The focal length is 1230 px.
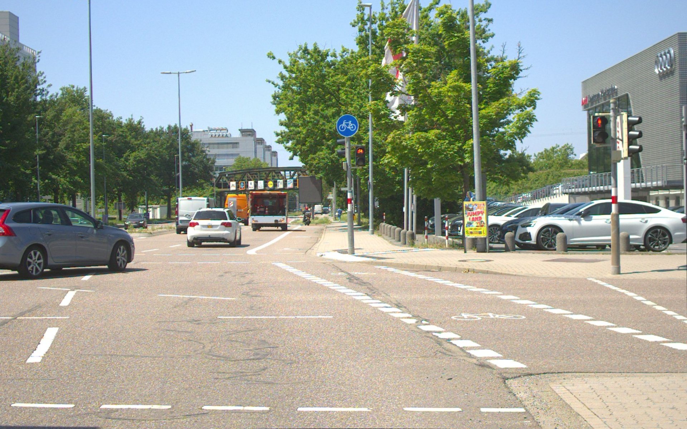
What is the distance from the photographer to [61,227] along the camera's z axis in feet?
77.6

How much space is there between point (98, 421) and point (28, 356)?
11.6 ft

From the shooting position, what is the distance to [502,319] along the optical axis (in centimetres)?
1465

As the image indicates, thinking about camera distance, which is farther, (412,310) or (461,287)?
(461,287)

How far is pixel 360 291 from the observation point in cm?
1893

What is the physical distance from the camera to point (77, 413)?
8.55m

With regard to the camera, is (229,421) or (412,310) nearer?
(229,421)

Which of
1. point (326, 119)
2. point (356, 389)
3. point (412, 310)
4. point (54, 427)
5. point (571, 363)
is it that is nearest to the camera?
point (54, 427)

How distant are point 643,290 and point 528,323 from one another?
17.3 feet

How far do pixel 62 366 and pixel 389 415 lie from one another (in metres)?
3.65

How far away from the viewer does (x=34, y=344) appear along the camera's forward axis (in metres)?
12.4

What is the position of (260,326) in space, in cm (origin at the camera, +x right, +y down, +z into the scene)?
(-92, 132, 1400)

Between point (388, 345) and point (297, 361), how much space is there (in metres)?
1.44

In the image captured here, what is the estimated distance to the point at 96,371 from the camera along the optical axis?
1048 centimetres

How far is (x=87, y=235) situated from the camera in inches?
955

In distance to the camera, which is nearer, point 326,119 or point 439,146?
point 439,146

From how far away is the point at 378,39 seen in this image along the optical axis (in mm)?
65912

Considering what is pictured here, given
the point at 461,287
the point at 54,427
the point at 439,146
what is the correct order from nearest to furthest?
the point at 54,427 → the point at 461,287 → the point at 439,146

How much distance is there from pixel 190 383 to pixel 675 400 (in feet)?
12.1

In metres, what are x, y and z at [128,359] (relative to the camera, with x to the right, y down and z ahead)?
(-1.96, 1.37, 11.30)

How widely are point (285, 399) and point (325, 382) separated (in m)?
0.80

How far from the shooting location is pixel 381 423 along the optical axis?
8.16 meters

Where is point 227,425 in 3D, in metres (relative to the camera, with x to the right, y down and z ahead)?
(-0.75, 1.42, 8.09)
